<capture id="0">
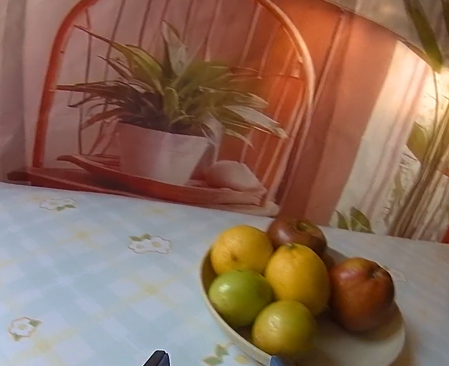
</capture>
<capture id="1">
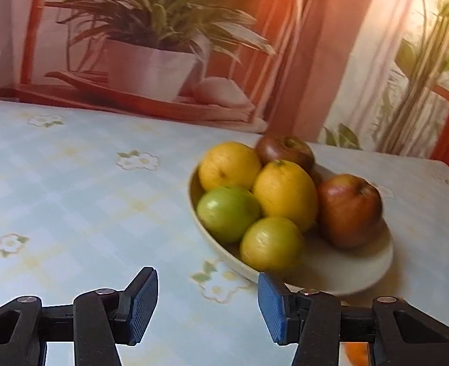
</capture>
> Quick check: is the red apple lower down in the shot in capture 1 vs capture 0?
no
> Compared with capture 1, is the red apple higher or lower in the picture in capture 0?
lower
